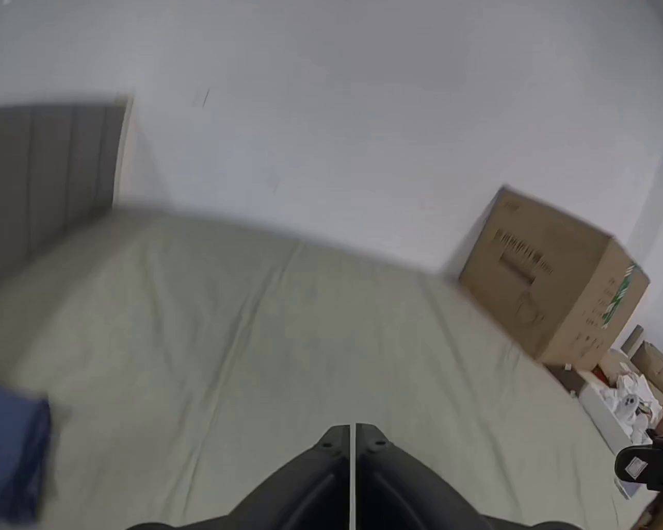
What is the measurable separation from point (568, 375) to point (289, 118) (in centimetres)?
136.2

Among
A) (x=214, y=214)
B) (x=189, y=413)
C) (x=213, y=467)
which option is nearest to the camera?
(x=213, y=467)

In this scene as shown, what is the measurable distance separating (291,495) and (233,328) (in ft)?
1.57

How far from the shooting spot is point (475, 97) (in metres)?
0.97

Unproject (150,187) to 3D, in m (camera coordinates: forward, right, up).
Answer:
(0.957, -0.673, 0.309)

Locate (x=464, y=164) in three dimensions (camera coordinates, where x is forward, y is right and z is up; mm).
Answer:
(1096, 537, 432)

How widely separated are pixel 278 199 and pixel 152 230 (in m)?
0.46

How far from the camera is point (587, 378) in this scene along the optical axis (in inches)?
31.85

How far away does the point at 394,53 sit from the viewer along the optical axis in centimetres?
87.8

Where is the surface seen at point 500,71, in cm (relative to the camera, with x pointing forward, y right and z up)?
(92.1, 66.7, 83.2)

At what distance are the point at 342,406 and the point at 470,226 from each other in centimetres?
108.8

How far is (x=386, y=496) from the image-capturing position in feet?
0.20

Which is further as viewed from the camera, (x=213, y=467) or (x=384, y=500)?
(x=213, y=467)

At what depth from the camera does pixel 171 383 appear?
0.35 meters

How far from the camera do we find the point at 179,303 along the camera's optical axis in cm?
51.5

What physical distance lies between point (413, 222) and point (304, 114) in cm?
59.9

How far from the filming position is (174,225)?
847 millimetres

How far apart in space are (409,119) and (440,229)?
0.48 m

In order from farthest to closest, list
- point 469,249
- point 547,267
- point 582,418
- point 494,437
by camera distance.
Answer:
1. point 469,249
2. point 547,267
3. point 582,418
4. point 494,437

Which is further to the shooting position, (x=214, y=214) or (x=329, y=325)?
(x=214, y=214)

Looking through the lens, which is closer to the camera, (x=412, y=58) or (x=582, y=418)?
(x=582, y=418)

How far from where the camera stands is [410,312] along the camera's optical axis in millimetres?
797

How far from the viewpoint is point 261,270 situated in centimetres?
74.5
